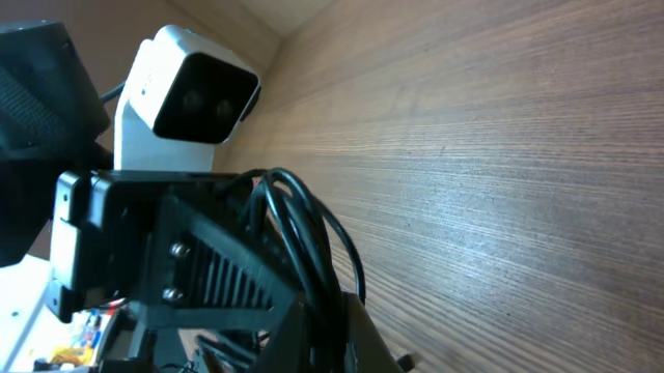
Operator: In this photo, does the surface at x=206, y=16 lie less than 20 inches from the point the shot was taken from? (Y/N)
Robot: N
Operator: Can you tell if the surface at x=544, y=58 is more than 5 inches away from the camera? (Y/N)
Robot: Y
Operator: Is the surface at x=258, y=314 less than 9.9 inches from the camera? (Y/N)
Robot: Y
